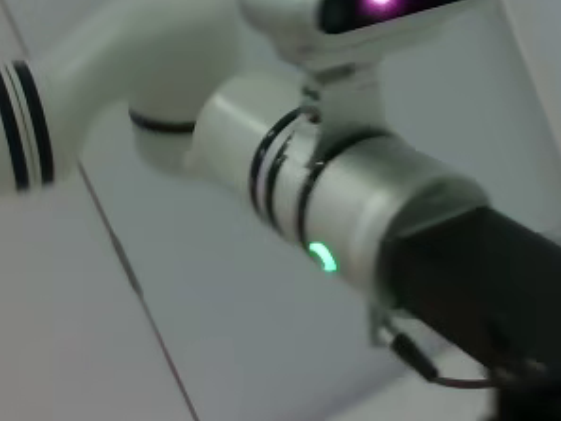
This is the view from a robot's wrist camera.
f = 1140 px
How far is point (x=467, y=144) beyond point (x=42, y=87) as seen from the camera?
It's 17.6 inches farther away.
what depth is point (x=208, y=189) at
I'd estimate 38.6 inches.
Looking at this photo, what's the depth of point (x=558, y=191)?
I'd say 42.5 inches.
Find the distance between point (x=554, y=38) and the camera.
39.6 inches, roughly.
